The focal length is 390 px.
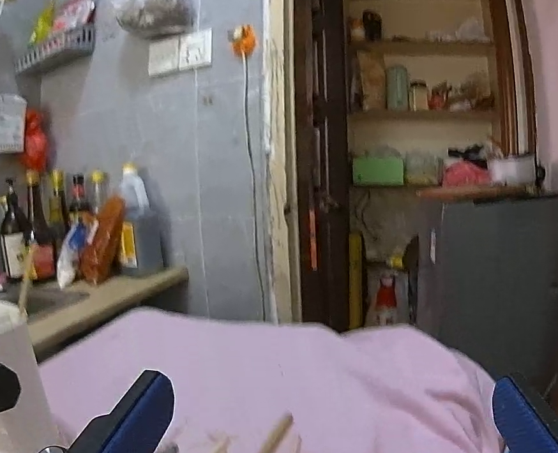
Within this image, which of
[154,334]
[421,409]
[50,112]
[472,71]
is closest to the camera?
[421,409]

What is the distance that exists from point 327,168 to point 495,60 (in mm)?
1131

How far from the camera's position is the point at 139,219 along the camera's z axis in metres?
0.830

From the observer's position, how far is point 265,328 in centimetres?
50.3

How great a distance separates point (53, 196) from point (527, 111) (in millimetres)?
1931

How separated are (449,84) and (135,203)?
175.0 centimetres

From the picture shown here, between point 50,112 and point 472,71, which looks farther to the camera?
point 472,71

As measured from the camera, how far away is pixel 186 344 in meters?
0.472

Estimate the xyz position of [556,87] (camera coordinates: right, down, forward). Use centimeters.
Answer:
(104.8, -57.5, 117.8)

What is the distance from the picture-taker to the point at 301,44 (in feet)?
2.888

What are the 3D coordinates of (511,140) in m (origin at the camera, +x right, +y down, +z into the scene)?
(1.130, -0.455, 1.664)

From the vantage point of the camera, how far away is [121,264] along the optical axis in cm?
85.0

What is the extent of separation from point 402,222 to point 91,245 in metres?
1.639

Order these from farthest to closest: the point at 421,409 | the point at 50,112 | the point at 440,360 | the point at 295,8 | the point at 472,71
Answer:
the point at 472,71
the point at 50,112
the point at 295,8
the point at 440,360
the point at 421,409

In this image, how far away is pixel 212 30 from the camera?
0.817 m

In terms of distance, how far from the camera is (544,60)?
127.4 centimetres

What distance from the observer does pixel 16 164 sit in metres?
0.946

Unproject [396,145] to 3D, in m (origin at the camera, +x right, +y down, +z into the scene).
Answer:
(0.619, -0.444, 2.006)

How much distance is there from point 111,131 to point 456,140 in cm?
168.3

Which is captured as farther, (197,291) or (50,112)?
(50,112)

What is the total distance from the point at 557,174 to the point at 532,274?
55.8cm

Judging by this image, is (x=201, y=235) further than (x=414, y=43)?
No

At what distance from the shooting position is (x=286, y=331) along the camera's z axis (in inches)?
19.08
